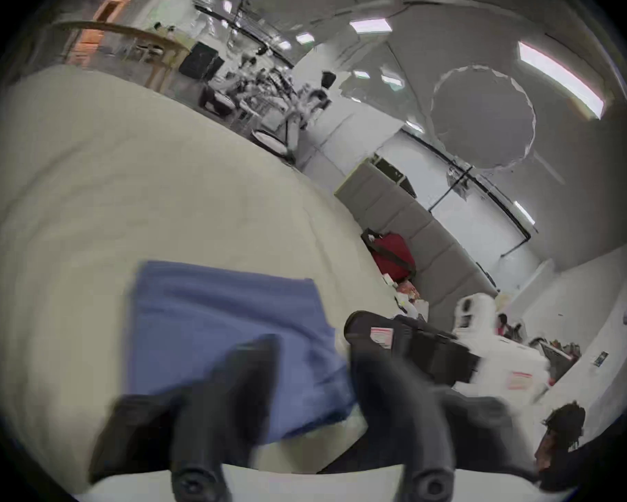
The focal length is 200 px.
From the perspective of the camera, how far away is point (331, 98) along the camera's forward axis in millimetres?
2027

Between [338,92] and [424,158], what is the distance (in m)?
4.500

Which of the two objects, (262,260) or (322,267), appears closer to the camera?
(262,260)

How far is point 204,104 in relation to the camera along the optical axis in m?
2.325

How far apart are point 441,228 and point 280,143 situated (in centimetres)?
217.5

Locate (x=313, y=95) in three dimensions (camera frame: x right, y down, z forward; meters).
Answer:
(0.000, -1.859, 1.861)

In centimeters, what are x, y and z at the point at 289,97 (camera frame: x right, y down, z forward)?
(-27.0, -174.5, 177.3)

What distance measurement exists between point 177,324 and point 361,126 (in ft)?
11.114

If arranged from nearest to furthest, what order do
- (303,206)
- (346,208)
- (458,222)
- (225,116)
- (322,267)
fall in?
(322,267) < (303,206) < (346,208) < (225,116) < (458,222)

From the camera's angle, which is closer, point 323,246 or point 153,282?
point 153,282

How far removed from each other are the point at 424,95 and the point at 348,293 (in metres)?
8.364

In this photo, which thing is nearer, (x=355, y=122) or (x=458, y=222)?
(x=355, y=122)

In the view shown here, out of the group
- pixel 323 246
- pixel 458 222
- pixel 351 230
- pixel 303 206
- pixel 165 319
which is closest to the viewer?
pixel 165 319

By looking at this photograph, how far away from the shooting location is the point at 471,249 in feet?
15.749

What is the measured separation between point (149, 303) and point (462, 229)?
22.848ft

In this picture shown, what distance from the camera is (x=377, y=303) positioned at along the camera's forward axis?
539 millimetres

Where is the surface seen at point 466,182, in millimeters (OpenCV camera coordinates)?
(4980, -2236, 4821)

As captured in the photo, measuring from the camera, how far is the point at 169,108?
461 mm

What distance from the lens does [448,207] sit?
17.704ft

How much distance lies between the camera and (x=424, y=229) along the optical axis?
2.803ft

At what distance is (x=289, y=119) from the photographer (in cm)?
212.4

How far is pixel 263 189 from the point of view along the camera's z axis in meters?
0.525

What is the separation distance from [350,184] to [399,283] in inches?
29.92
